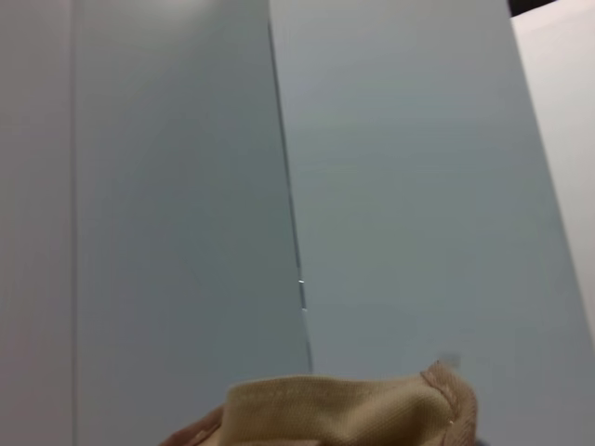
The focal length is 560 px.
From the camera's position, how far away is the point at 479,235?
823 millimetres

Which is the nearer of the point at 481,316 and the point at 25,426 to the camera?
the point at 25,426

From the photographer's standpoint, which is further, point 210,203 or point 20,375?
point 210,203

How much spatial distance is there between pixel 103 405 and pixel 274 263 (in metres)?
0.32

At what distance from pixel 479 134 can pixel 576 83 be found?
0.95 metres

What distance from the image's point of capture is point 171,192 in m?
0.66

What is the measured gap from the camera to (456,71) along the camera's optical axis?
862 millimetres

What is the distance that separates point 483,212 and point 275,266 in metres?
0.31

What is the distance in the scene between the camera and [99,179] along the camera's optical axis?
22.80 inches

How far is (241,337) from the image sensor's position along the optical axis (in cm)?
70.2

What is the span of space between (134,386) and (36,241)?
6.60 inches

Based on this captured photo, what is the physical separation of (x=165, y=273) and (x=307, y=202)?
301mm

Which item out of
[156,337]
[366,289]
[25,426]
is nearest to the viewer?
[25,426]

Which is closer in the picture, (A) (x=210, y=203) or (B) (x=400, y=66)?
(A) (x=210, y=203)

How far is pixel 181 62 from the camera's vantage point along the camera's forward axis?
0.73 meters

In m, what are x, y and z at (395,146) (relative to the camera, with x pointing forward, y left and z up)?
(0.855, -0.157, 0.120)

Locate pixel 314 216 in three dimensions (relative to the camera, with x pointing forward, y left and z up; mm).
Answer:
(854, -35, 14)

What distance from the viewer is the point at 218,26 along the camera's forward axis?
2.647 ft

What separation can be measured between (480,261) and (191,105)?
45.6 centimetres

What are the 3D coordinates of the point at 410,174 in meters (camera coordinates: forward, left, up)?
(0.846, -0.178, 0.077)

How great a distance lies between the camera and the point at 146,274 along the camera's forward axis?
60.0 centimetres

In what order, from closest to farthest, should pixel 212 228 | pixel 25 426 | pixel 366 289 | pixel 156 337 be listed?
pixel 25 426
pixel 156 337
pixel 212 228
pixel 366 289

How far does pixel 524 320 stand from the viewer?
2.617 feet
